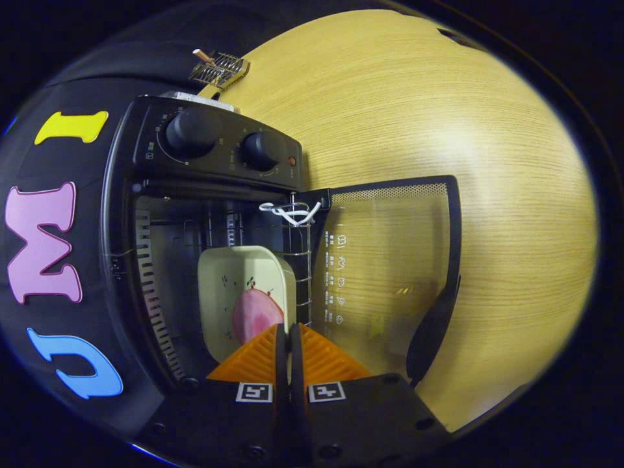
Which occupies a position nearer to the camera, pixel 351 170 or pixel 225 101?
pixel 351 170

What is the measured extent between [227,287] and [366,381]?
0.175 metres

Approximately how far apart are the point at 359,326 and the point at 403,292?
0.220 feet

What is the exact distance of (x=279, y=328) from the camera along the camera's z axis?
0.132m

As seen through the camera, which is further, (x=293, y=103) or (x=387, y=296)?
(x=293, y=103)

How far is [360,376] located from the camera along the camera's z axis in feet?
0.256

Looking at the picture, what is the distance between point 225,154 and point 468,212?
8.08 inches

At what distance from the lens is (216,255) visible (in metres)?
0.200

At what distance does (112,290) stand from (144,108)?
0.131 m

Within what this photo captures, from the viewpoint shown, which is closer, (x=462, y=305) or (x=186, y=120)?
(x=186, y=120)

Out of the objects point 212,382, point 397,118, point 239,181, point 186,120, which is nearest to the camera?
point 212,382

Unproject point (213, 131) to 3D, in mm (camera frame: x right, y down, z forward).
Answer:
(-61, -78, 113)

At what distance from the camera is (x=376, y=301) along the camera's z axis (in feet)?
0.651

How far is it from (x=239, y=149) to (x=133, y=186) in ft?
0.280

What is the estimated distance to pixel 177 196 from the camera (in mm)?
115

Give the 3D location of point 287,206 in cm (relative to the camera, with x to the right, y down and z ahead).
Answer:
(-2.0, -2.6, 17.5)

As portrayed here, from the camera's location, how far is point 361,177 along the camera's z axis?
0.207 meters

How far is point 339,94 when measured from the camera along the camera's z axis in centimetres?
20.4

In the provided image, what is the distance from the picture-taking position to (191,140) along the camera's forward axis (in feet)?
0.333

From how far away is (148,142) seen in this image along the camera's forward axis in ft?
0.287

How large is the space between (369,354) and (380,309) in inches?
2.69

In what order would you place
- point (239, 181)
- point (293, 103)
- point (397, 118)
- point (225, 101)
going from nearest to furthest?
point (239, 181) < point (397, 118) < point (293, 103) < point (225, 101)

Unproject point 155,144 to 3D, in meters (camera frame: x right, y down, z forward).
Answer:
(-0.091, -0.064, 0.091)
